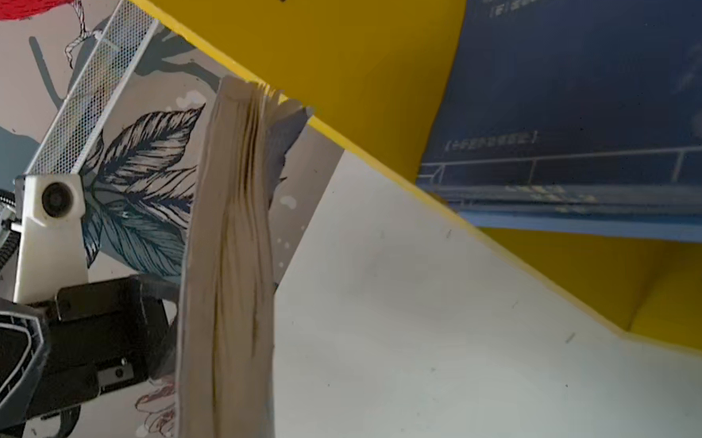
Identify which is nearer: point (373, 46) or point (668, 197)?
point (668, 197)

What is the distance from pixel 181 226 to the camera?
752 millimetres

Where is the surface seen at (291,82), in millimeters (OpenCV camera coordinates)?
(-29, -57, 241)

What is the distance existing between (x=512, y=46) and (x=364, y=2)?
6.6 centimetres

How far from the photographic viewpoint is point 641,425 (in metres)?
0.334

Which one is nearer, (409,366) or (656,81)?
(656,81)

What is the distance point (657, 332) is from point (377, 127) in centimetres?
19.2

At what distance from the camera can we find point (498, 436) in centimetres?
39.0

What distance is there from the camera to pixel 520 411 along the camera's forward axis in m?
0.389

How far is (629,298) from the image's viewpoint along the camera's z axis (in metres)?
0.351

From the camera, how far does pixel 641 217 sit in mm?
208

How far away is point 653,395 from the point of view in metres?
0.338

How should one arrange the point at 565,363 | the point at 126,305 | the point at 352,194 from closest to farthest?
the point at 126,305, the point at 565,363, the point at 352,194

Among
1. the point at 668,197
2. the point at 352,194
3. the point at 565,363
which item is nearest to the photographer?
the point at 668,197

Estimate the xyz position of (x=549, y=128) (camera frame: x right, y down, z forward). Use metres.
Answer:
(0.068, -0.031, 0.221)

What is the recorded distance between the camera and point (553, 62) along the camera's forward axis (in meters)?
0.229

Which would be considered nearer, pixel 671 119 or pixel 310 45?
pixel 671 119

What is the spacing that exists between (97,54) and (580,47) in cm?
60.3

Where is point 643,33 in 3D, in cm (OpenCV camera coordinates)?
(8.9, -5.6, 20.2)

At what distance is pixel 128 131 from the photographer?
705mm

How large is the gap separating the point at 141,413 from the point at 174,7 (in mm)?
675

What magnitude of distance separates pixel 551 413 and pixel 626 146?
0.226 metres

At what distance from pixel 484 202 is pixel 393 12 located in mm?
93
